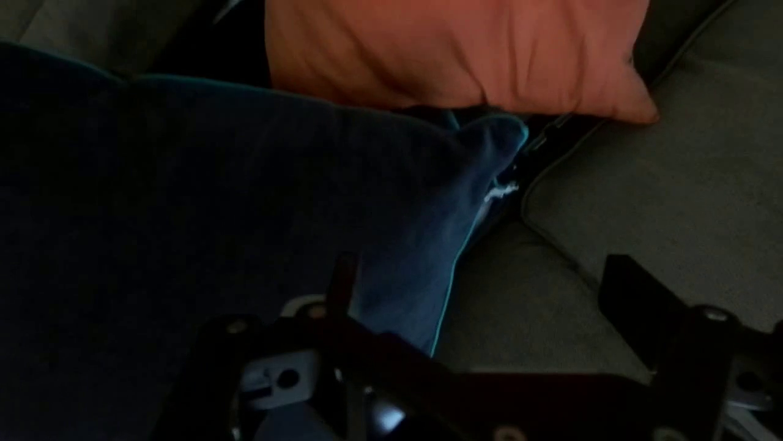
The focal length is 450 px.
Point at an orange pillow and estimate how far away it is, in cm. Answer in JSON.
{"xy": [523, 56], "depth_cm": 37.8}
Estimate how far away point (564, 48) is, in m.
0.378
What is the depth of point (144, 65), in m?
0.488
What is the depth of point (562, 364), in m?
0.461
